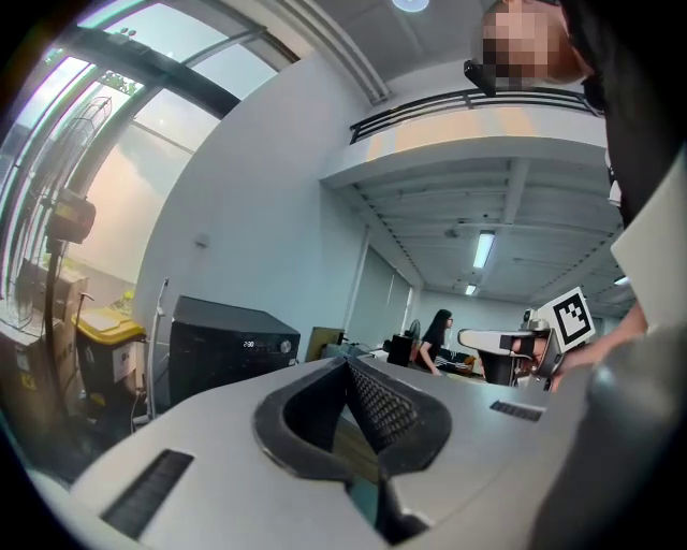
The machine at <220, 353> sits 0.52 meters from the camera.
The spot at <205, 231> lies at a distance from the machine at <220, 353> of about 0.97 meters.
The depth at the spot at <303, 246> is 1.72 meters.
The range offset of the spot at <398, 146> beyond the spot at <205, 231> is 0.17 meters.
The spot at <204, 251> and the spot at <277, 241> are 0.65 meters apart.
Between the spot at <204, 251> and the spot at <257, 326>, the one that lies farther from the camera is the spot at <204, 251>.
The vector from the spot at <398, 146> to the spot at <257, 326> has a length of 1.74 meters.
The depth at the spot at <281, 324> is 0.94 meters.
